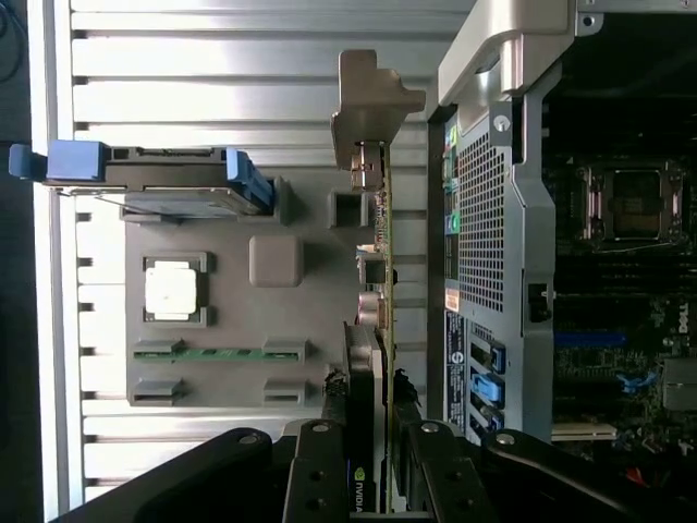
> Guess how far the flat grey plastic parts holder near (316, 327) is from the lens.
Roughly 0.381 meters.
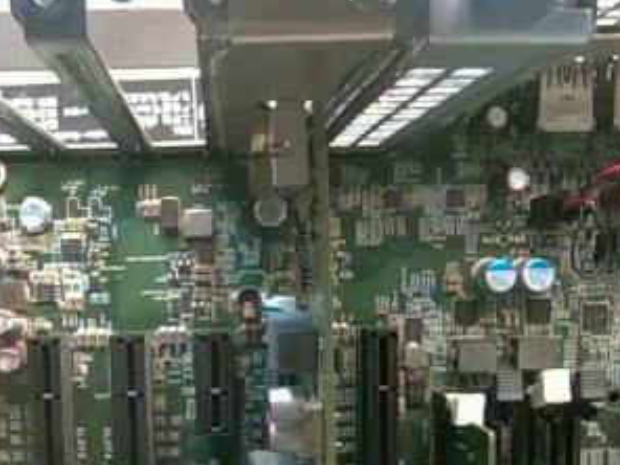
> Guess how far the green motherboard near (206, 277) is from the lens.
Roughly 0.205 meters.
